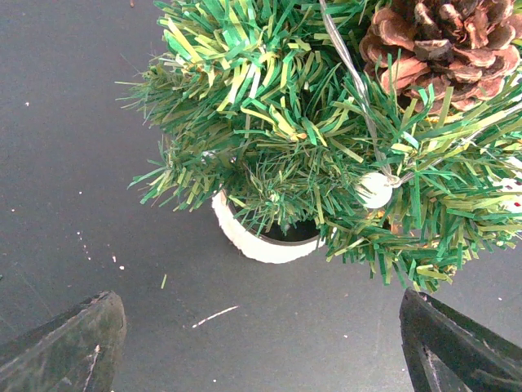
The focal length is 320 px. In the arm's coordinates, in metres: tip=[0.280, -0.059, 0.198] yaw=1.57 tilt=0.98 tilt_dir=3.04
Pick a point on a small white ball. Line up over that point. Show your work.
Small white ball: pixel (373, 188)
Where the gripper would land: (229, 356)
Gap right in the picture: about 0.045 m
Gap up in the picture: about 0.050 m
Picture right, in the arm's axes = (cos(yaw), sin(yaw)) = (cos(1.57), sin(1.57)) = (0.001, 1.000)
Picture up, in the arm's axes = (-sin(yaw), cos(yaw)) = (-1.000, 0.001)
Move = gap right * picture right + gap up * picture up = 0.045 * (0.001, 1.000) + 0.050 * (-1.000, 0.001) = (-0.050, 0.045) m
Goal = tip + move = (0.280, -0.059) + (-0.050, 0.045) = (0.230, -0.014) m
Length of the move = sqrt((-0.050)^2 + 0.045^2) = 0.067 m
Lined up before the move (within 0.02 m)? 0.067 >= 0.02, so no
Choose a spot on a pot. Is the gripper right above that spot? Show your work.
Pot: pixel (262, 248)
Where the gripper would land: (229, 356)
Gap right in the picture: about 0.020 m
Gap up in the picture: about 0.079 m
Picture right, in the arm's axes = (cos(yaw), sin(yaw)) = (cos(1.57), sin(1.57)) = (0.001, 1.000)
Picture up, in the arm's axes = (-sin(yaw), cos(yaw)) = (-1.000, 0.001)
Move = gap right * picture right + gap up * picture up = 0.020 * (0.001, 1.000) + 0.079 * (-1.000, 0.001) = (-0.079, 0.020) m
Goal = tip + move = (0.280, -0.059) + (-0.079, 0.020) = (0.201, -0.039) m
Length of the move = sqrt((-0.079)^2 + 0.020^2) = 0.081 m
Lined up (within 0.02 m)? 0.081 >= 0.02, so no
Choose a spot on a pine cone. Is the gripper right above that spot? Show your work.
Pine cone: pixel (453, 42)
Where the gripper would land: (229, 356)
Gap right in the picture: about 0.042 m
Gap up in the picture: about 0.059 m
Picture right, in the arm's axes = (cos(yaw), sin(yaw)) = (cos(1.57), sin(1.57)) = (0.001, 1.000)
Picture up, in the arm's axes = (-sin(yaw), cos(yaw)) = (-1.000, 0.001)
Move = gap right * picture right + gap up * picture up = 0.042 * (0.001, 1.000) + 0.059 * (-1.000, 0.001) = (-0.059, 0.042) m
Goal = tip + move = (0.280, -0.059) + (-0.059, 0.042) = (0.221, -0.017) m
Length of the move = sqrt((-0.059)^2 + 0.042^2) = 0.072 m
Lined up (within 0.02 m)? 0.072 >= 0.02, so no
